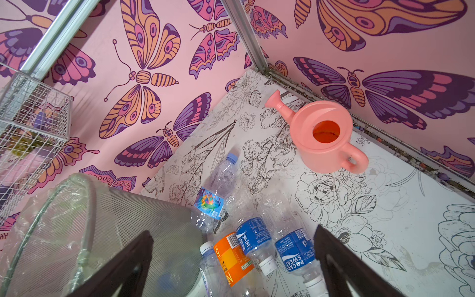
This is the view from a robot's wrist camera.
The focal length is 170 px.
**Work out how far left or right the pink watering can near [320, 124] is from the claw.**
149 mm to the right

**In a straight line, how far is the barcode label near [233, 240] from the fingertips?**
297 mm

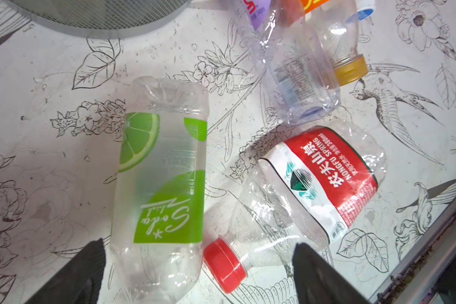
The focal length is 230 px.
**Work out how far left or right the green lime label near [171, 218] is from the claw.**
17 mm to the left

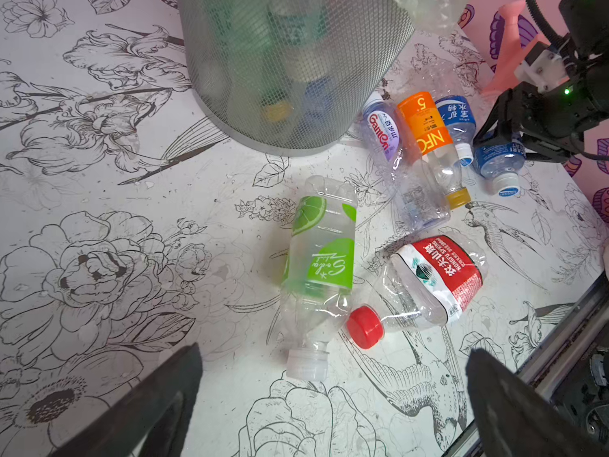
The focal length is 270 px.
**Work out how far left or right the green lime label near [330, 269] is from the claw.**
4 mm to the left

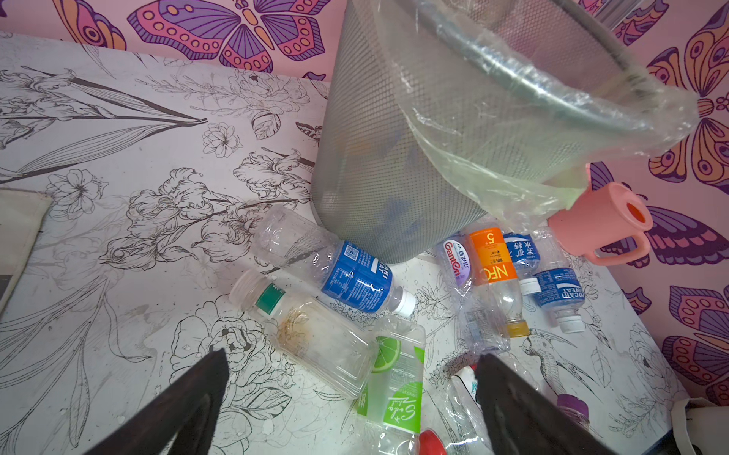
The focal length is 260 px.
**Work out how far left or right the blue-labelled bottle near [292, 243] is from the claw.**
82 mm to the left

